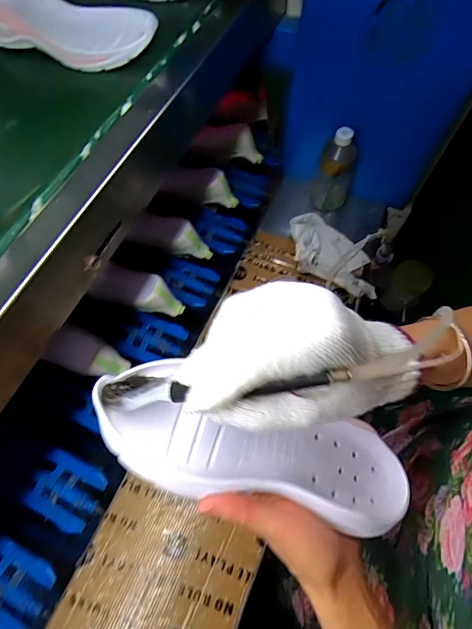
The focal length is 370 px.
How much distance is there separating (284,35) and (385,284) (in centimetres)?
48.1

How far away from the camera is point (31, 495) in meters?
0.62

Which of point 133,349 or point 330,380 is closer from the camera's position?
point 330,380

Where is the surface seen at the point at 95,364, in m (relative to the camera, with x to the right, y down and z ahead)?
(-0.230, 0.079, 0.611)

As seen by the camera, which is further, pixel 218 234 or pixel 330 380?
pixel 218 234

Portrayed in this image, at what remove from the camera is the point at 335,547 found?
0.27 m

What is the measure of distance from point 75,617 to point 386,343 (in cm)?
57.4

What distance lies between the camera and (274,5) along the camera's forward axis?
55.1 cm

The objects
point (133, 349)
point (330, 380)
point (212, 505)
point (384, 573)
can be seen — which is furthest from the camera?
point (133, 349)

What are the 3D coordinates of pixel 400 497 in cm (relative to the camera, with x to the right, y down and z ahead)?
(12.5, 13.7, 28.9)

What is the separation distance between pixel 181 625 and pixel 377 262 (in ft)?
2.14

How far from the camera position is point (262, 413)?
0.22 metres

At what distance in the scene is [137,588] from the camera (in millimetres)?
546

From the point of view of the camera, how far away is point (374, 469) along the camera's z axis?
31.0 cm

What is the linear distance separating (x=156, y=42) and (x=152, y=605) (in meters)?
0.74

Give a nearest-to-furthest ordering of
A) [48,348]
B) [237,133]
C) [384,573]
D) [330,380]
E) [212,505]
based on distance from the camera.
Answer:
[330,380]
[212,505]
[384,573]
[48,348]
[237,133]

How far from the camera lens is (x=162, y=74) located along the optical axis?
1.389ft

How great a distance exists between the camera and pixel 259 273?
72.4 centimetres

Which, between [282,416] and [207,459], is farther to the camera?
[207,459]

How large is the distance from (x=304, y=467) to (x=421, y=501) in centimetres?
12.9

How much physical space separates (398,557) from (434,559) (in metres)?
0.08

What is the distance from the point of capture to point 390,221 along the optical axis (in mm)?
785

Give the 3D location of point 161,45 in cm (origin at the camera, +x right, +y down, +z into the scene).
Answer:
(-9.1, -32.7, 42.2)
